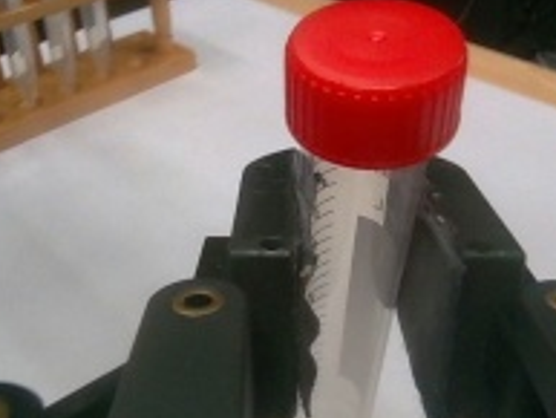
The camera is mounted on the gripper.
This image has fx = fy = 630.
Find the depth of the tube seen at (370, 185). [cm] A rough figure will do. Tell me briefly. -> 7 cm or so.
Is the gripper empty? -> No, the gripper is holding a tube.
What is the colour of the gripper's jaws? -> Black or very dark grey.
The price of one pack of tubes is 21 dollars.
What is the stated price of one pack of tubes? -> The stated price of one pack of tubes is 21 dollars.
Less than 80 cm between the lens and pixel (543, 145)? Return a boolean. -> true
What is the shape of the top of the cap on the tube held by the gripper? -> The top of the cap is round.
